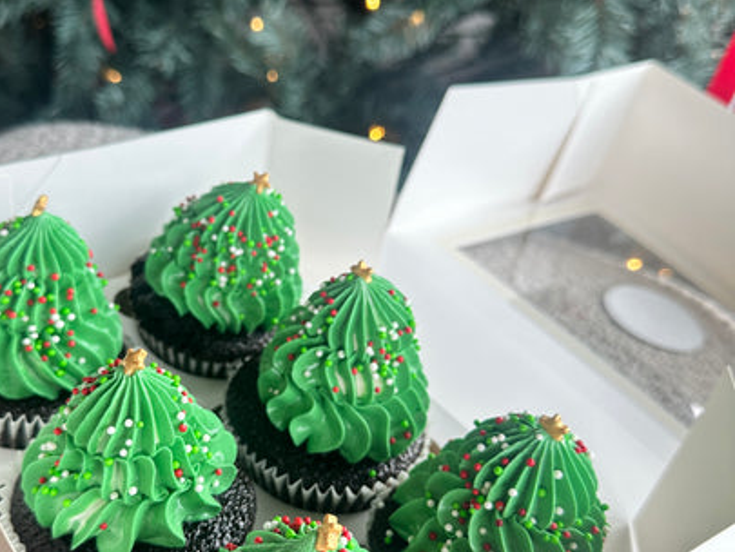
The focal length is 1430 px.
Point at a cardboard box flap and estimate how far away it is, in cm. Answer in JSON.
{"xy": [487, 151], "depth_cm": 59.9}
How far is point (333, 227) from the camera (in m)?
0.56
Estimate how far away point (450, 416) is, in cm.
50.7
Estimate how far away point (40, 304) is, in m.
0.44
